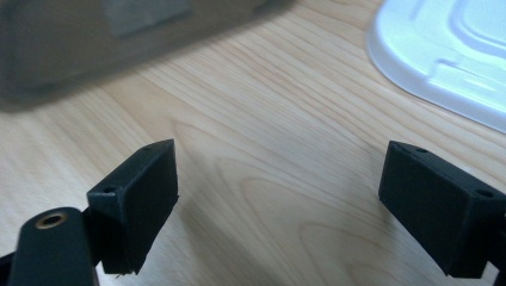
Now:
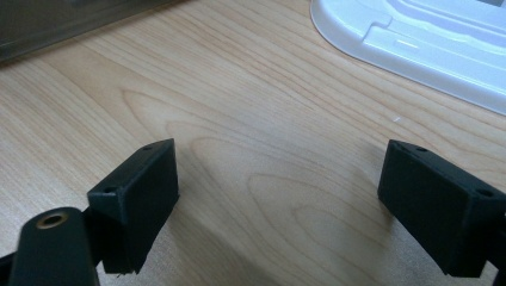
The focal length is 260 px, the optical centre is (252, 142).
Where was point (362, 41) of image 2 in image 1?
[426, 79]
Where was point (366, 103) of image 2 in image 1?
[430, 148]
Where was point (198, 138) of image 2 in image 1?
[248, 178]
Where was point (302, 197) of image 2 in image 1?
[358, 253]
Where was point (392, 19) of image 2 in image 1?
[461, 56]
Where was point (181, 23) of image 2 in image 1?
[232, 52]
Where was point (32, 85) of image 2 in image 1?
[90, 112]
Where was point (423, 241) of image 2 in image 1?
on the gripper
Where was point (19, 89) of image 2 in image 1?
[79, 116]
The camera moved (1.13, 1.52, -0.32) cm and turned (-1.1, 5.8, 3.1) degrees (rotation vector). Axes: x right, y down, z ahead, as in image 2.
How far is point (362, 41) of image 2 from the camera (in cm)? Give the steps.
Same point in image 1: (426, 79)
Lens distortion: small
With the camera's turn undone = (426, 79) rotated by (1.1, -5.8, -3.1) degrees = (387, 69)
Parallax in y = 69 − 41 = 28 px
Pixels from centre = 69 − 142 = -73 px
Depth = (focal length × move down − pixels from centre × move ahead) / parallax = (260 × 1.52 − (-73) × (-0.32)) / 28 = (395.2 − 23.36) / 28 = 371.84 / 28 = 13.3 cm
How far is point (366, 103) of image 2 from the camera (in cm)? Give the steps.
Same point in image 1: (430, 148)
Lens distortion: small
With the camera's turn undone = (430, 148) rotated by (1.1, -5.8, -3.1) degrees = (394, 134)
Parallax in y = 134 − 103 = 31 px
Pixels from centre = 134 − 142 = -8 px
Depth = (focal length × move down − pixels from centre × move ahead) / parallax = (260 × 1.52 − (-8) × (-0.32)) / 31 = (395.2 − 2.56) / 31 = 392.64 / 31 = 12.7 cm
